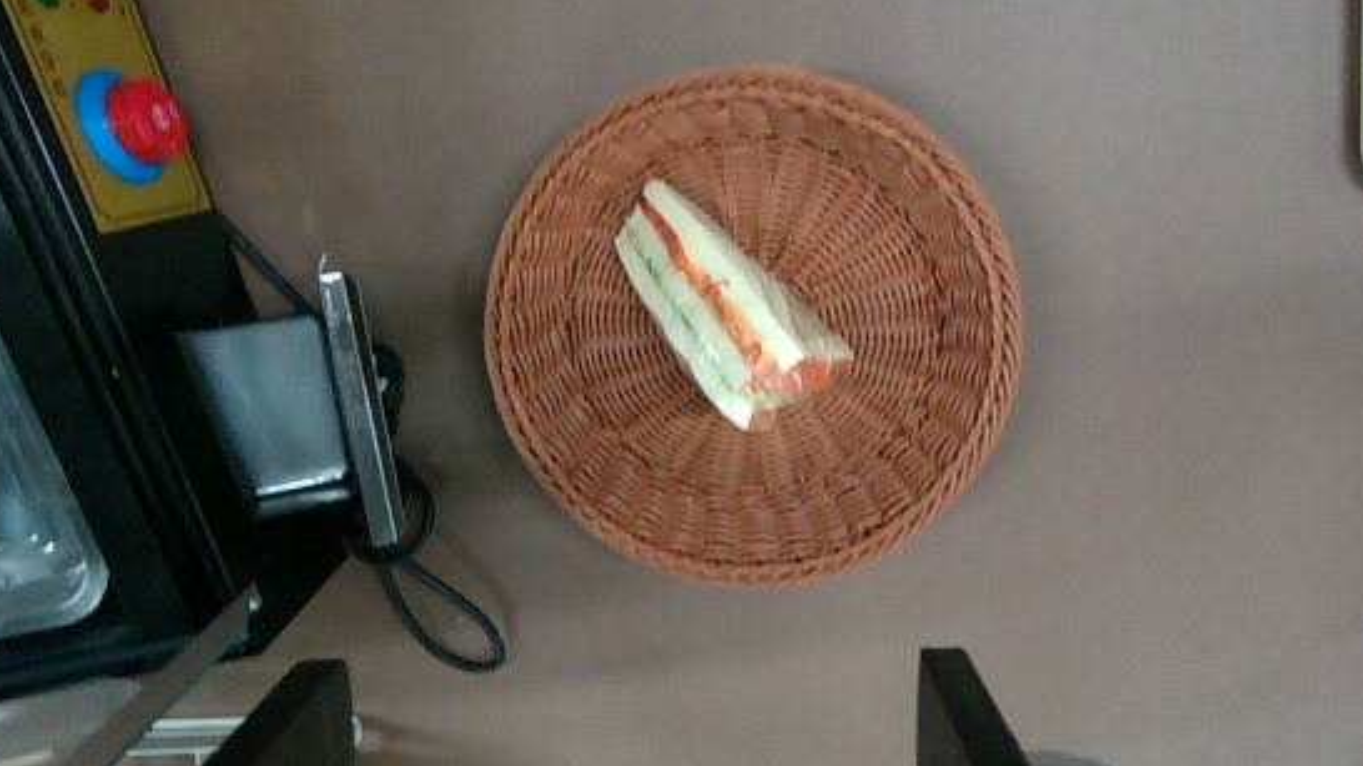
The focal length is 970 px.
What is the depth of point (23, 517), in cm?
47.9
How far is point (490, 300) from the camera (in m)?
0.52
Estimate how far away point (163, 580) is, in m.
0.47
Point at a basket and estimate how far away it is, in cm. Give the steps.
Position in the image: (820, 173)
Edges: (485, 324), (1022, 324)
Apparent size = 1022 − 485 = 537 px
Physical size ≈ 29.1 cm
Depth = focal length × physical size / apparent size = 970 × 29.1 / 537 = 52.6 cm
